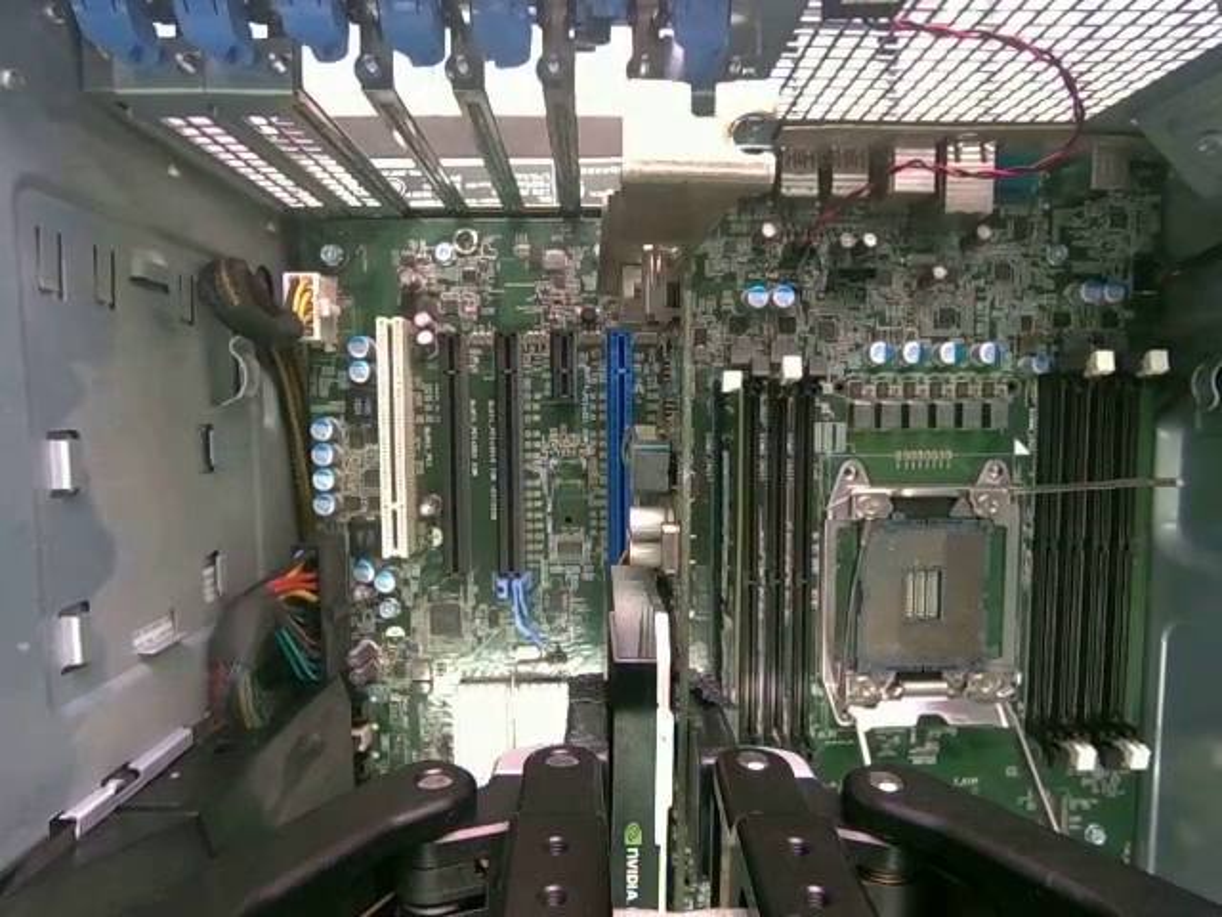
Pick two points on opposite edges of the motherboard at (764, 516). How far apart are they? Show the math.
Physical size ≈ 31.5 cm
Edge pixels: (321, 526), (1147, 509)
Apparent size = sqrt((1147 - 321)^2 + (526 - 509)^2) = 826 px
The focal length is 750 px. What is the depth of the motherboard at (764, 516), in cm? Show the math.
Depth = focal length * physical size / apparent size = 750 * 31.5 / 826 = 28.6 cm
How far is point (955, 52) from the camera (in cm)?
18.9
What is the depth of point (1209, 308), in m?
0.26
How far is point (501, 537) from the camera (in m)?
0.28
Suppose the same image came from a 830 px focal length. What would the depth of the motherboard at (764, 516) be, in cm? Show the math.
Depth = focal length * physical size / apparent size = 830 * 31.5 / 826 = 31.7 cm
